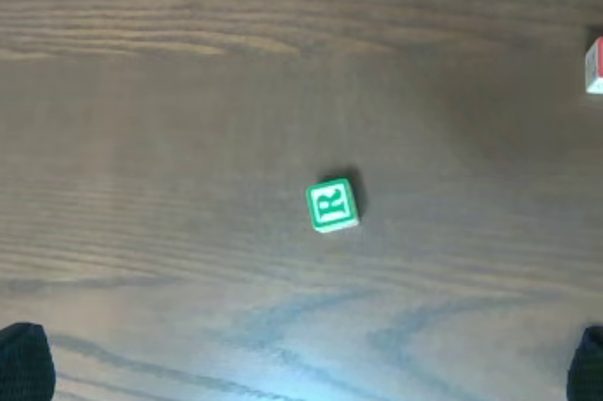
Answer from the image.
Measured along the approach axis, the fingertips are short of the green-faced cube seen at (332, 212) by 25.9 cm.
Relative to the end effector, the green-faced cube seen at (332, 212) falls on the right.
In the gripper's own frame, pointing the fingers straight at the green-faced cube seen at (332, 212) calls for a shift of 1.9 cm to the right and 13.3 cm down.
